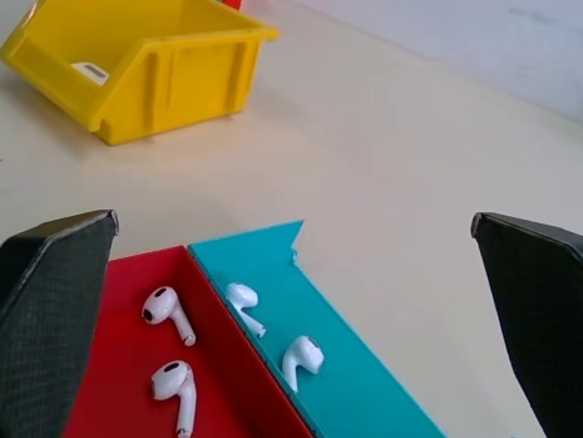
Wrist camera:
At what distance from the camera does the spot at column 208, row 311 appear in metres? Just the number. 0.234
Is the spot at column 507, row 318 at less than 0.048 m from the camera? No.
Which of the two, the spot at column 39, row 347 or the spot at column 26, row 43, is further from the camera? spot at column 26, row 43
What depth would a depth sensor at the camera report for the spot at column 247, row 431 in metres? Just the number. 0.206
